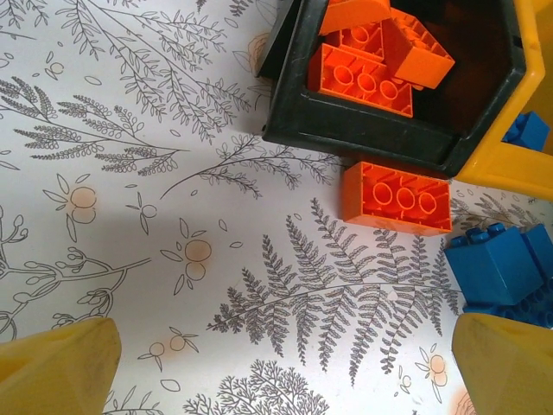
(1) Who is nearer to the camera, the worktop @ (130, 217) or the spot at (488, 141)?
Solution: The worktop @ (130, 217) is closest.
(2) In this picture, how far from the camera is the spot at (508, 212)? A rough figure will do.
Solution: It's 10 inches away.
(3) delta depth the spot at (230, 326) vs the spot at (93, 386)? A rough figure will do.
Solution: Just about 3 inches.
(4) Need the farther of the spot at (357, 130) and the spot at (462, 253) from the camera.
Solution: Probably the spot at (462, 253).
